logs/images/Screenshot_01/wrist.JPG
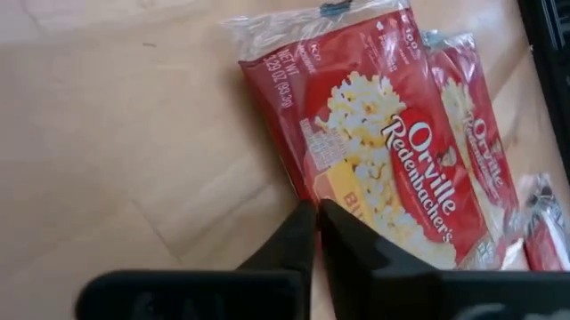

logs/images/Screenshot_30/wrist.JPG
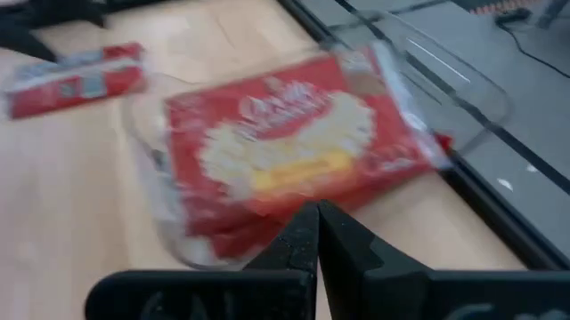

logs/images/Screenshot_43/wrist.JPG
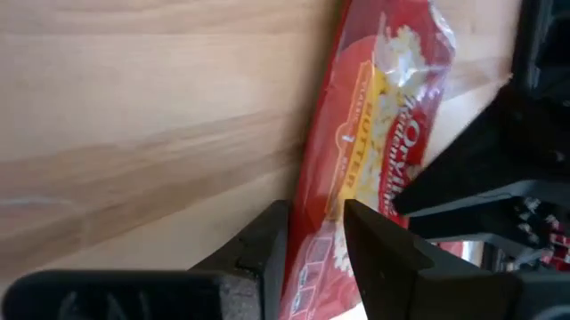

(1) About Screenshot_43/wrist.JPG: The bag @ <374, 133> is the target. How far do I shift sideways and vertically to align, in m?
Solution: 0.026 to the right, then 0.025 up
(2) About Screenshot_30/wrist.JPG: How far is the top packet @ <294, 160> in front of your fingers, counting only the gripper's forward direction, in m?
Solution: 0.075
